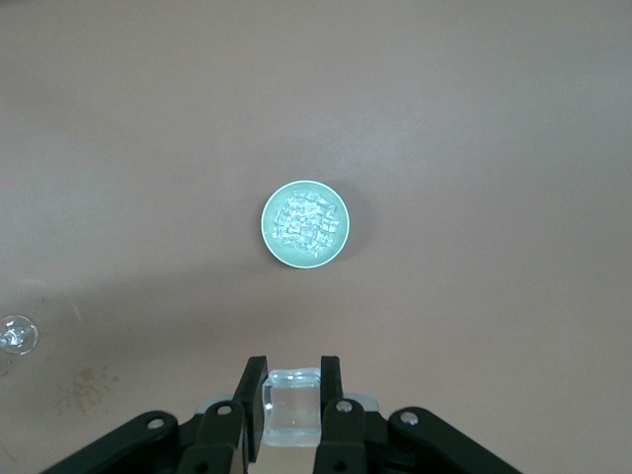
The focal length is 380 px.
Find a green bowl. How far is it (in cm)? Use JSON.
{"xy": [294, 257], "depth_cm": 61.0}
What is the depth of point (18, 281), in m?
0.636
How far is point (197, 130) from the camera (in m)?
0.615
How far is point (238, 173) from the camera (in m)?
0.624
